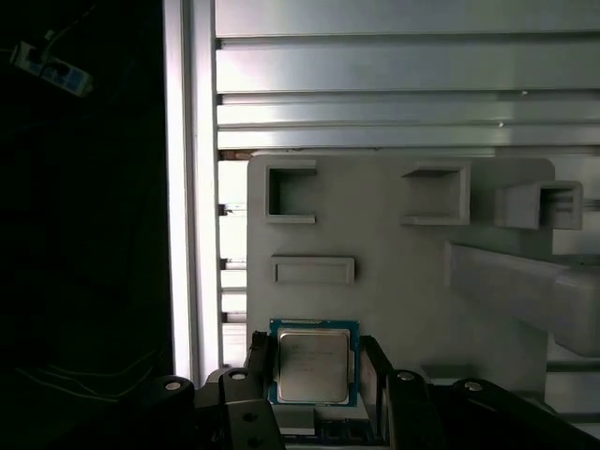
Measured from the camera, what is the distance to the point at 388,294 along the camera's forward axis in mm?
266

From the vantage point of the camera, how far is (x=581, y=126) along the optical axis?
0.263 m

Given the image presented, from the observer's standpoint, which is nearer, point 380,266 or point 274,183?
point 274,183

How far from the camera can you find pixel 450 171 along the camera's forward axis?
0.228 meters

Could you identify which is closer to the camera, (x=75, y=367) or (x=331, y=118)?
(x=331, y=118)

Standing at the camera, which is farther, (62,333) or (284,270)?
(62,333)

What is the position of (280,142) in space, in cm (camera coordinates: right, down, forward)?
(-1.3, -6.5, 26.9)

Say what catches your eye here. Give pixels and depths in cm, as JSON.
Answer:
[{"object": "grey tray", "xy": [394, 282], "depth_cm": 26.5}]

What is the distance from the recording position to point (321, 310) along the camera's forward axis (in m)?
0.267

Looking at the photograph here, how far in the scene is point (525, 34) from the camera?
10.24 inches

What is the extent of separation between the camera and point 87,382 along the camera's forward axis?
1.153 meters

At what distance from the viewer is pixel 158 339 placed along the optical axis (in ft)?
3.725

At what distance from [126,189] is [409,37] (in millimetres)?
1034

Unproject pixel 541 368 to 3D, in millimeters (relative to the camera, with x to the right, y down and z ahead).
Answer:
(176, 99, 266)

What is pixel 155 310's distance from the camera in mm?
1131

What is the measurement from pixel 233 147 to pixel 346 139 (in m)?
0.082

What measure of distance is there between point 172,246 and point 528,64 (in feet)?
0.943

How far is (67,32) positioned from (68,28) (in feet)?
0.037
